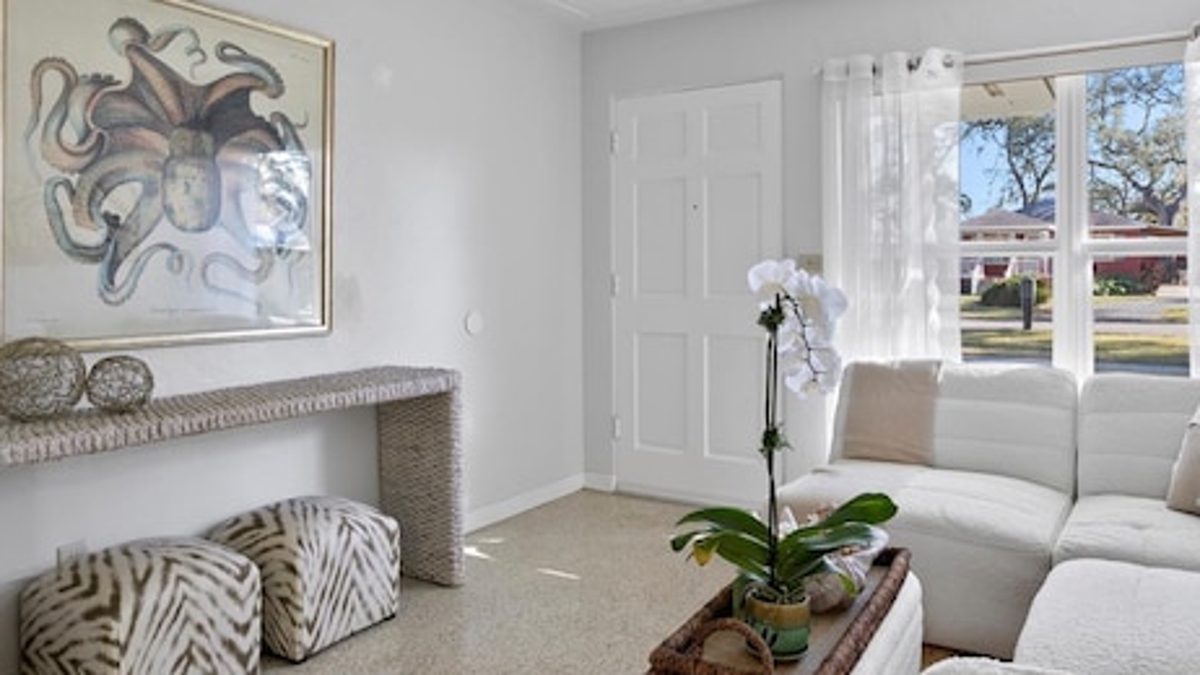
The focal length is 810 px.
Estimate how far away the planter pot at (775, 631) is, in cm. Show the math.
Edge pixels: (741, 616), (811, 616)
Real size ≈ 12.3 cm
Apparent size = 811 - 741 = 70 px
Depth = focal length × real size / apparent size = 810 × 12.3 / 70 = 142.3 cm
